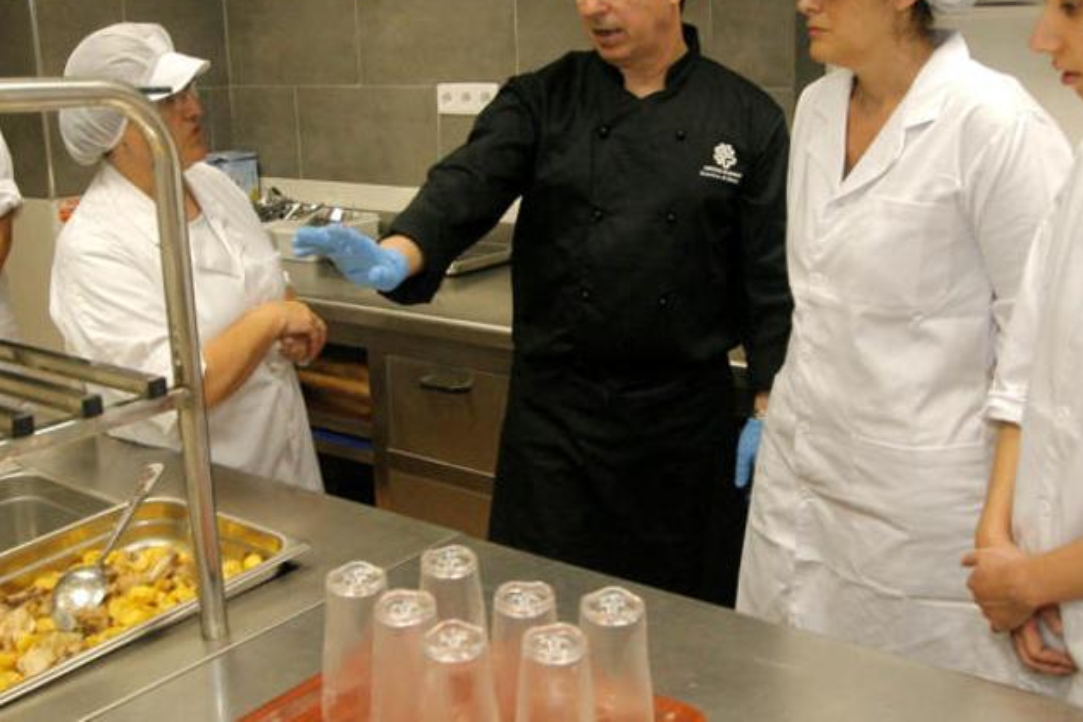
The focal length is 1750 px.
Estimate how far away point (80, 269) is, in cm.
275.0
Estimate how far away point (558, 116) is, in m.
3.030
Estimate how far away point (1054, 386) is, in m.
2.248
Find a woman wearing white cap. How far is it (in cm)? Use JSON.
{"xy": [221, 267], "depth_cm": 291.4}
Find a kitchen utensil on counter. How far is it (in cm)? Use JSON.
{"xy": [95, 574], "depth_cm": 226.4}
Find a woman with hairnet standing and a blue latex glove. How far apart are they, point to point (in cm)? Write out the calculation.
Woman with hairnet standing: pixel (891, 293), depth ≈ 260.3 cm
Blue latex glove: pixel (353, 255), depth ≈ 272.8 cm
Gap in the image plane ≈ 81.2 cm
Depth gap = 272.8 - 260.3 = 12.5 cm
Total distance = √(gap in the image plane² + depth gap²) = √(81.2² + 12.5²) = 82.2 cm
